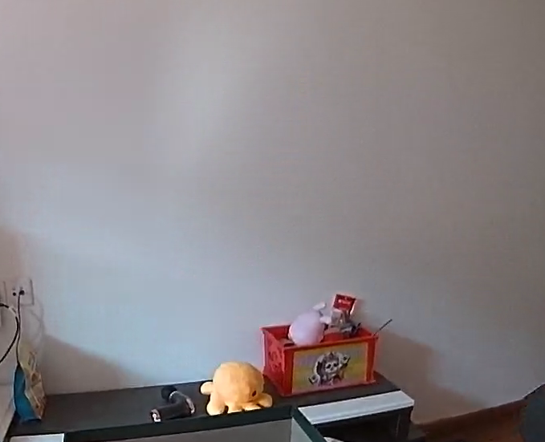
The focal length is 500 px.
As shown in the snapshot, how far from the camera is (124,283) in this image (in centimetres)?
145.2

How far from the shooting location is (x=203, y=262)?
1531 millimetres

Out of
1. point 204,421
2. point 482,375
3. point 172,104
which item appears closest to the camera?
point 204,421

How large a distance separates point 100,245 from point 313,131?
30.94 inches

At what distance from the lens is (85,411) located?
1281 mm

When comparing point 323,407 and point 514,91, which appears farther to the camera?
point 514,91

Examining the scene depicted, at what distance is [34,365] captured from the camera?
1.273 metres

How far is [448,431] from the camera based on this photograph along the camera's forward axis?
1.878m

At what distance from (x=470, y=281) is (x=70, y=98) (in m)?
1.604

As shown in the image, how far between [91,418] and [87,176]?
2.350 ft

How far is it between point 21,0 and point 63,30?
0.185 m

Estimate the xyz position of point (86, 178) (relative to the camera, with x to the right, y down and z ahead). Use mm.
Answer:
(-548, -139, 1408)

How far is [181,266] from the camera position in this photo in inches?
59.40

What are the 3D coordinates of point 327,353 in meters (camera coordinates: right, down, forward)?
(0.173, 0.387, 1.453)

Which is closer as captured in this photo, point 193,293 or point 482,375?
point 193,293

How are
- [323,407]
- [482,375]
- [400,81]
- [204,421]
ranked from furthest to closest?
[482,375], [400,81], [323,407], [204,421]

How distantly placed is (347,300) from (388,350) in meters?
0.288

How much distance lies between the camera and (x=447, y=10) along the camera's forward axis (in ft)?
6.032

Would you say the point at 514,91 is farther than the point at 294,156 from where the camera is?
Yes

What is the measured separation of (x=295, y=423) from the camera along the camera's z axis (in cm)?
55.5

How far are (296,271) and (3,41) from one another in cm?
119.7

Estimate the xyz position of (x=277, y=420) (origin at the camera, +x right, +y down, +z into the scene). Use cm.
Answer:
(1.3, 23.6, 56.3)

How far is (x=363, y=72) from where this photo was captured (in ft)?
5.598
